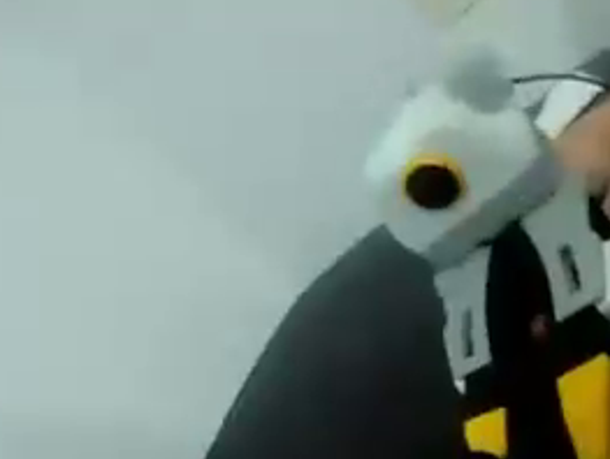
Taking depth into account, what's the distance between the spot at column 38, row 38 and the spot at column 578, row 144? 102.8 cm.
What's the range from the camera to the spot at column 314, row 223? 86.6 cm.
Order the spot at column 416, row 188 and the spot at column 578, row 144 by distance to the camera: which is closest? The spot at column 416, row 188.
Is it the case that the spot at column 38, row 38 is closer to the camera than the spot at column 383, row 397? No.
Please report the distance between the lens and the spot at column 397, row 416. 29.8 cm.
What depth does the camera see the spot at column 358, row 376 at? 39.9 cm.
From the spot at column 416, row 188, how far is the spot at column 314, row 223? 66.4 cm.
